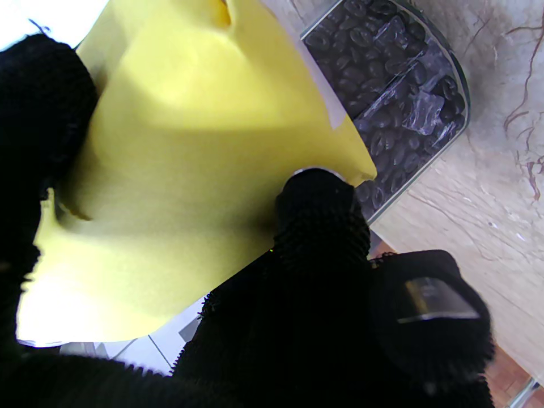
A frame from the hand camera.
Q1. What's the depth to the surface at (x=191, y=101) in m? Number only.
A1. 0.075

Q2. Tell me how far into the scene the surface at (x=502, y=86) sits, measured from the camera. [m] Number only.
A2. 0.138

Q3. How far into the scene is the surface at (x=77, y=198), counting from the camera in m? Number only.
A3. 0.088

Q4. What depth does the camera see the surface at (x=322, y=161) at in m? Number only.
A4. 0.093

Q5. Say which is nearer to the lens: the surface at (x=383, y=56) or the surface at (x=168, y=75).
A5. surface at (x=168, y=75)

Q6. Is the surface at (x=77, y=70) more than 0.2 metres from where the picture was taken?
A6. No

